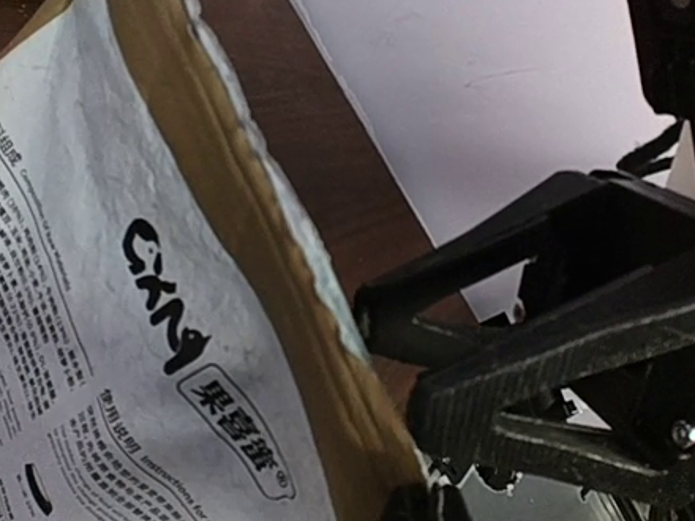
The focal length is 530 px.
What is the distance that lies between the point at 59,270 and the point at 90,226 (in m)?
0.023

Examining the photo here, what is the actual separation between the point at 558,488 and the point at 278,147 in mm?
609

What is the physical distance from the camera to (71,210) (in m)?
0.150

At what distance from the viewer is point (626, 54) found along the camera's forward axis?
23.49 inches

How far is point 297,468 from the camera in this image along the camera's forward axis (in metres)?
0.132

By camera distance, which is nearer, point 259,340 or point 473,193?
point 259,340

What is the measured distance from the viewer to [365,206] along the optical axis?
0.690 meters

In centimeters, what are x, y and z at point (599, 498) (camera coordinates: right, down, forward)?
(40.7, 40.6, 76.3)

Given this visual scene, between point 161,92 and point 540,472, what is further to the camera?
point 161,92

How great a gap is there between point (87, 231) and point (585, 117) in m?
0.668

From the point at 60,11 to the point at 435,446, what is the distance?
0.161 metres

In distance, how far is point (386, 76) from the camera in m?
0.806

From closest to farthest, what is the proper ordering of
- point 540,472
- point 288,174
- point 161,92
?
point 540,472
point 161,92
point 288,174

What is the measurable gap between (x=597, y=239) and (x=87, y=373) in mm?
162

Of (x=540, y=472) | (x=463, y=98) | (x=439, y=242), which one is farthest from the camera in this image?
(x=439, y=242)

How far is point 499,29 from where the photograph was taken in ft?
2.250

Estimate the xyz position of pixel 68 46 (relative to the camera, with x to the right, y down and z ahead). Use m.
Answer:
(-0.088, -0.064, 0.142)

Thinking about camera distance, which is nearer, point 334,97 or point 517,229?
point 517,229

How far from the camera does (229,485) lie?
0.474ft

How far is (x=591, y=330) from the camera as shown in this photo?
0.296 feet

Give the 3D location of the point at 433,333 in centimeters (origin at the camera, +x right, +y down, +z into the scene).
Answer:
(2.2, 1.9, 13.5)

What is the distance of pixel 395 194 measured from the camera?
750mm

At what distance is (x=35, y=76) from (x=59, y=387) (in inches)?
3.95
